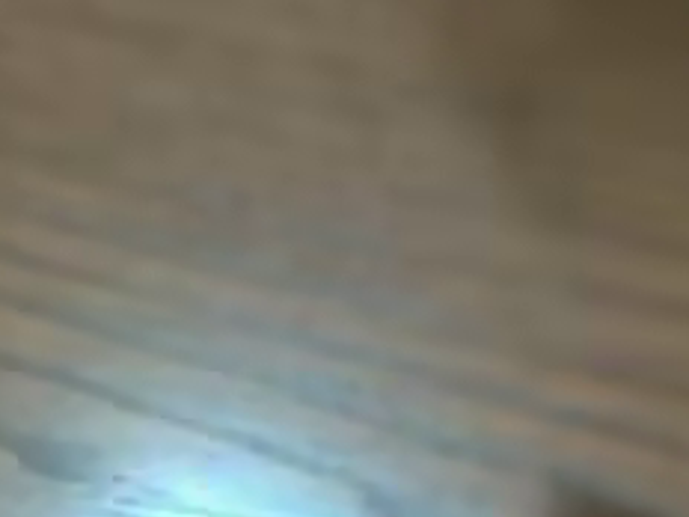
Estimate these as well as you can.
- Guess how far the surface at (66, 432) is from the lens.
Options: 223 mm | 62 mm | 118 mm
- 223 mm
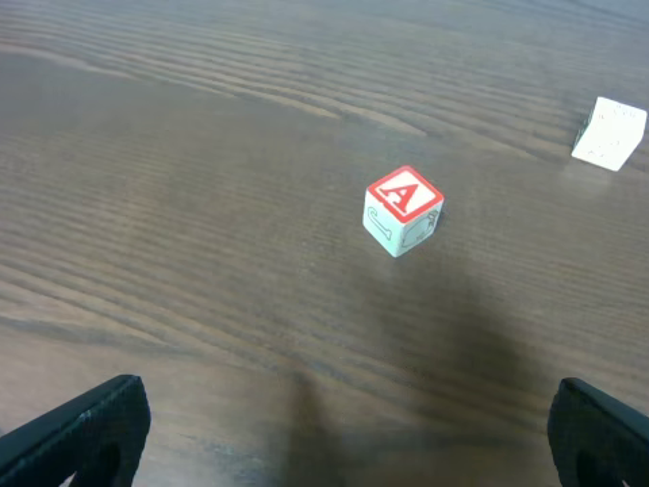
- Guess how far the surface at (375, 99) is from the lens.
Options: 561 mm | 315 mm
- 315 mm
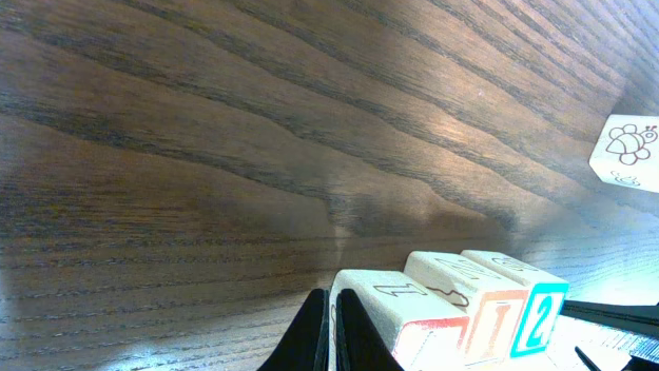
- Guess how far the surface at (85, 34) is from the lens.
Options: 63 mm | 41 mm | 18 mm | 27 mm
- 63 mm
